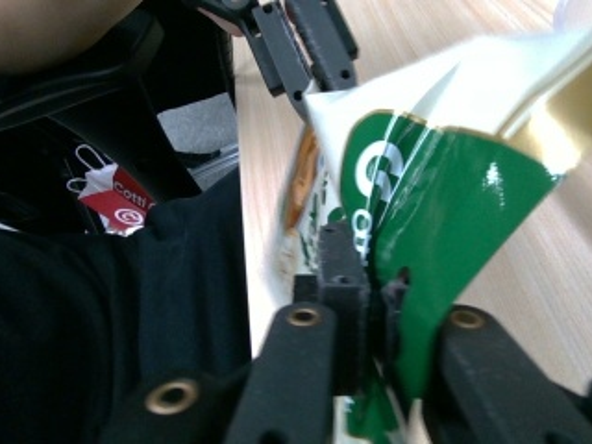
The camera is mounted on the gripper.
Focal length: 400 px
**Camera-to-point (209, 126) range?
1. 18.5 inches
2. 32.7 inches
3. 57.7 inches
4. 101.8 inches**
3

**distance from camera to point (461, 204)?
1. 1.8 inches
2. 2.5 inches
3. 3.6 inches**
2

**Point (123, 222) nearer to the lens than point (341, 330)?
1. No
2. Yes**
1

